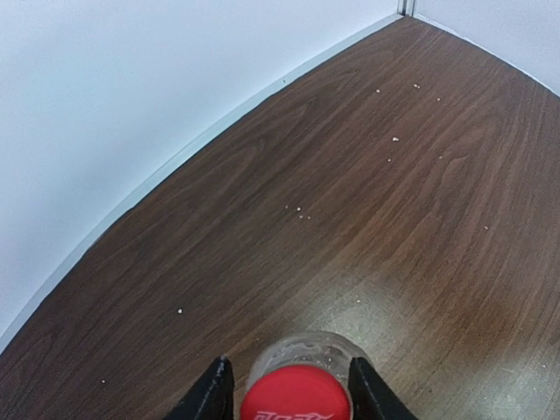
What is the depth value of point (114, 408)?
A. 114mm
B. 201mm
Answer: B.
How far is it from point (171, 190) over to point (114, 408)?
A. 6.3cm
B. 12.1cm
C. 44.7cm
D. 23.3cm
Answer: D.
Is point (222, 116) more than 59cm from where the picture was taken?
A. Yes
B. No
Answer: B.
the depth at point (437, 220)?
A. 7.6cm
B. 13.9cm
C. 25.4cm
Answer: C.
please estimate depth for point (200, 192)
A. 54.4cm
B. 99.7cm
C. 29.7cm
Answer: C.
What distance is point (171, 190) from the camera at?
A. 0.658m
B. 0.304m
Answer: B.
